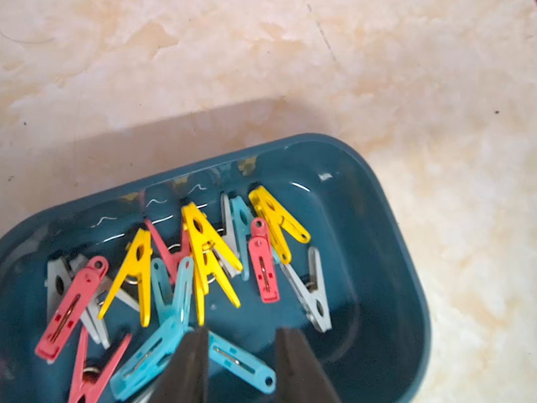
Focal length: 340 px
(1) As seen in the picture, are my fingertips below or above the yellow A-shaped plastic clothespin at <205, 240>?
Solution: Below.
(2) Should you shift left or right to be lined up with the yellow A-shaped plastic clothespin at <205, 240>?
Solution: Left.
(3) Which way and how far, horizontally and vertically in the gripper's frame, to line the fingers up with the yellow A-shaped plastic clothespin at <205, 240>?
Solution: Left by 0.023m; down by 0.063m.
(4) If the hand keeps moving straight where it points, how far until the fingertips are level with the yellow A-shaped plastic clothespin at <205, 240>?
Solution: 0.118m.
